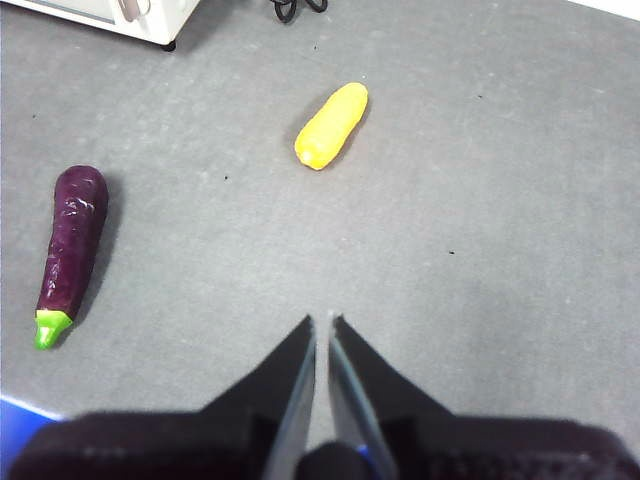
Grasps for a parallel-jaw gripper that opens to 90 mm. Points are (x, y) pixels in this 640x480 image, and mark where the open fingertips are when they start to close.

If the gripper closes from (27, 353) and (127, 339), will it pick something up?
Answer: No

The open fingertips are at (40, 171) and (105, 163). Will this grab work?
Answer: No

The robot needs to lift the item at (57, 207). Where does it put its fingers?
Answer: [[37, 254], [120, 250]]

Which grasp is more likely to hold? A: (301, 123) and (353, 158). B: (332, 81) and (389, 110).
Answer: A

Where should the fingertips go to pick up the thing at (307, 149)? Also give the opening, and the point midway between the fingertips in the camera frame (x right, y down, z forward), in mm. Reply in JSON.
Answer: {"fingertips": [[303, 114], [364, 146]], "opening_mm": 79, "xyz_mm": [7, -123, 512]}

